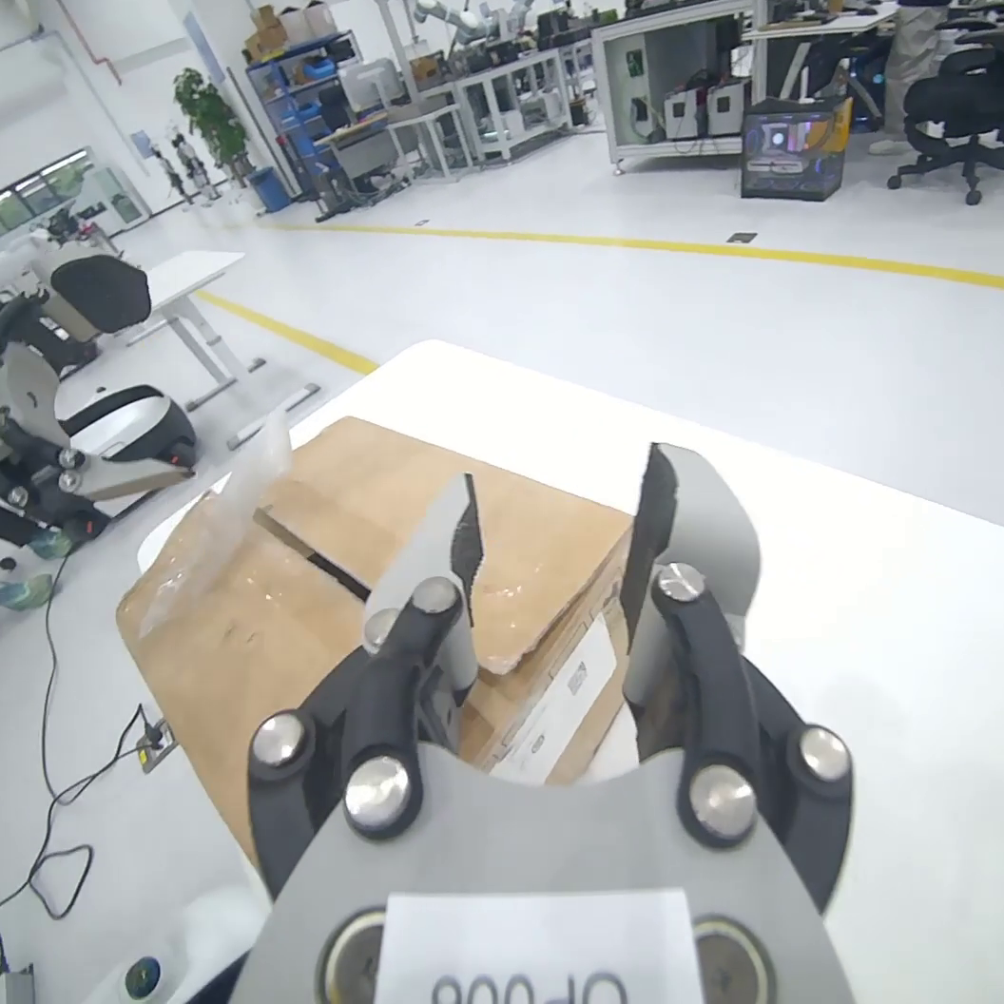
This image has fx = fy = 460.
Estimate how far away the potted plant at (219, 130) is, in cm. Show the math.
True span ≈ 117.4 cm
Edge pixels: (178, 75), (251, 172)
Span in the image = √((251 - 178)² + (172 - 75)²) = 121 px
Depth = focal length · true span / span in the image = 460 · 117.4 / 121 = 446.3 cm
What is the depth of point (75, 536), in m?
1.695
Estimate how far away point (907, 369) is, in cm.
134.3
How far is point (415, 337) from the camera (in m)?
2.278
